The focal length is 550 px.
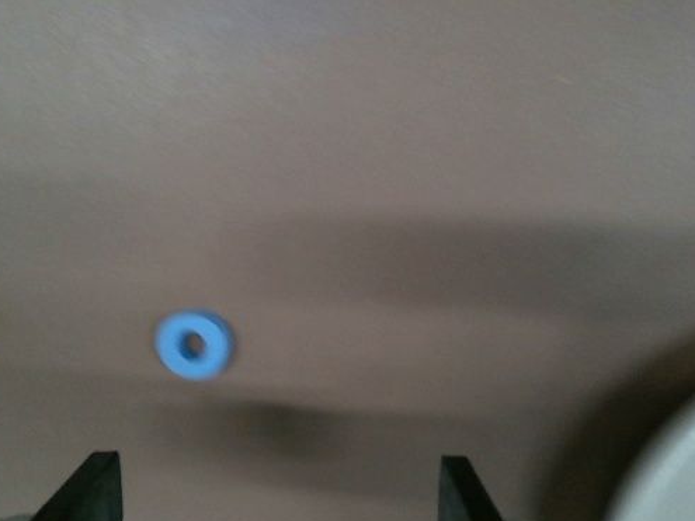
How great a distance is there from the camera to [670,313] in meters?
0.195

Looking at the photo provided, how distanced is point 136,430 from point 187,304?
0.057m

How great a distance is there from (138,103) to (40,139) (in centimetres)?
3.8

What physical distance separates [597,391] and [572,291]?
39 mm

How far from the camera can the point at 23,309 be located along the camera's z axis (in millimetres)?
196

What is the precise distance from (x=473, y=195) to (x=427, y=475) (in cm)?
10.7

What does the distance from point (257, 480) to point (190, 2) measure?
17.5 cm

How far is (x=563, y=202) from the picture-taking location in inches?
7.39

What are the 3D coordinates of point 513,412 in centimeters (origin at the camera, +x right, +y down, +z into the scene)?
(6.1, 5.6, 20.3)

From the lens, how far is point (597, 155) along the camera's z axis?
184 millimetres

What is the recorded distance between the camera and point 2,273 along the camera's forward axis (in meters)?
0.193

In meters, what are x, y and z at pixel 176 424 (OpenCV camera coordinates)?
(-0.066, 0.063, 0.205)

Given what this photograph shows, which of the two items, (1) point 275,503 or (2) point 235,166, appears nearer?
(2) point 235,166

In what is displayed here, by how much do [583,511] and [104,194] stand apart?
215 mm

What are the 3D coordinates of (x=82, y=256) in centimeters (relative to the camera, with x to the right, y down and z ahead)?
(-9.6, -0.2, 19.2)

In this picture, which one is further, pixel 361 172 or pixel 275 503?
pixel 275 503

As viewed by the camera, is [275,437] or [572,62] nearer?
[572,62]

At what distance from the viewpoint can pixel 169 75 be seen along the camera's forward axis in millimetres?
179

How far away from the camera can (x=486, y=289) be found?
0.636 feet

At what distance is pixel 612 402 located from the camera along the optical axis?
0.201m

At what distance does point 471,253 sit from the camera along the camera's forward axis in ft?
0.627
